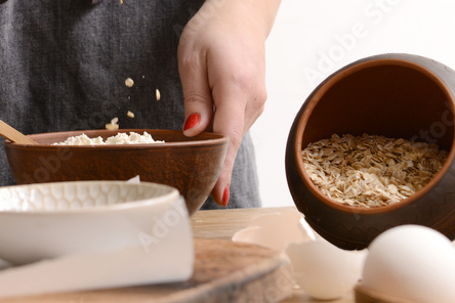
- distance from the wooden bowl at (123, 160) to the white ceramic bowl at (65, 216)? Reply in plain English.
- Straight line: 15.0 centimetres.
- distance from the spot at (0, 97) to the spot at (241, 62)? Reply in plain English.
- Straight line: 22.5 centimetres.
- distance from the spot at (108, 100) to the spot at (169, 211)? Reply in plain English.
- Straight line: 44.3 centimetres.
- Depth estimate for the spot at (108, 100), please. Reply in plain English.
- Its depth is about 104.6 centimetres.
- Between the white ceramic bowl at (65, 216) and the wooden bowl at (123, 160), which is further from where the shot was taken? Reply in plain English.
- I'd go with the wooden bowl.
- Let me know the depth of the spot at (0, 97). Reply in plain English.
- Depth: 102.1 centimetres.
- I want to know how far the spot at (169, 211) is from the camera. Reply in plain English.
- 60.5 centimetres or so.
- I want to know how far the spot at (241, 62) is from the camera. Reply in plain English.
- Roughly 90.7 centimetres from the viewpoint.
